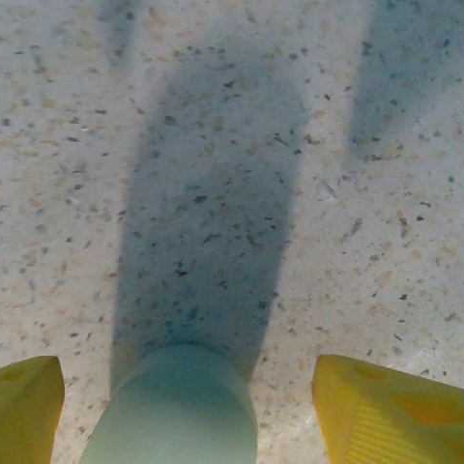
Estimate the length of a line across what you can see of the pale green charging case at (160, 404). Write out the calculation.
True span ≈ 3.7 cm
Opposite edges: (108, 404), (252, 404)
Apparent span = 252 - 108 = 144 px
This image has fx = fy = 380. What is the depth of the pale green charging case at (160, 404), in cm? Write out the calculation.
Depth = focal length · true span / apparent span = 380 · 3.7 / 144 = 9.8 cm
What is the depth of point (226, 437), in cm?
8.8
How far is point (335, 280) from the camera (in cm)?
10.7
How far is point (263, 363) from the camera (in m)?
0.112
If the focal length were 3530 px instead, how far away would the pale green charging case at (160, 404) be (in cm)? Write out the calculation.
Depth = focal length · true span / apparent span = 3530 · 3.7 / 144 = 90.7 cm
